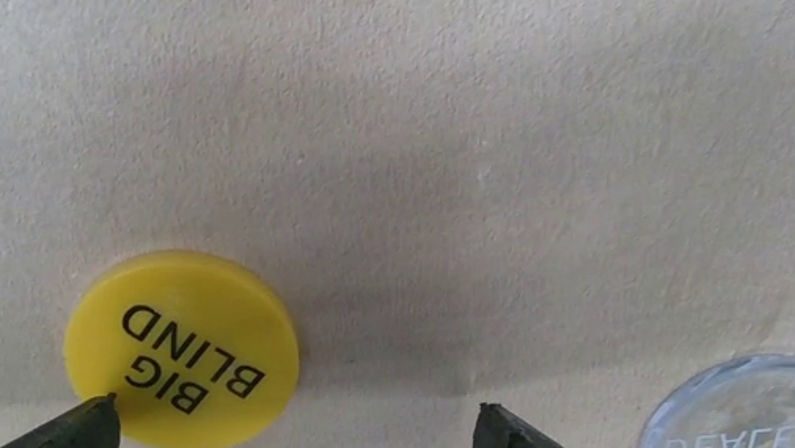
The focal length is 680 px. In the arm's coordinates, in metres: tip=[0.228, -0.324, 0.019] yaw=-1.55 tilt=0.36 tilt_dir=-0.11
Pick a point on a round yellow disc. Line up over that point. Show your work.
Round yellow disc: at (181, 340)
Spot straight below the gripper: (295, 401)
Error right in the image ≈ -0.024 m
Error up in the image ≈ 0.017 m
Image right, in the arm's axes = (cos(yaw), sin(yaw)) = (cos(-1.55), sin(-1.55)) = (0.021, -1.000)
Image up, in the arm's axes = (-sin(yaw), cos(yaw)) = (1.000, 0.021)
Move = error right · image right + error up · image up = -0.024 · (0.021, -1.000) + 0.017 · (1.000, 0.021) = (0.016, 0.024) m
Goal = tip + move = (0.228, -0.324) + (0.016, 0.024) = (0.244, -0.300) m
Distance to move = √(0.016² + 0.024²) = 0.029 m
Lined up to begin with (within 0.02 m)? 0.029 ≥ 0.02, so no
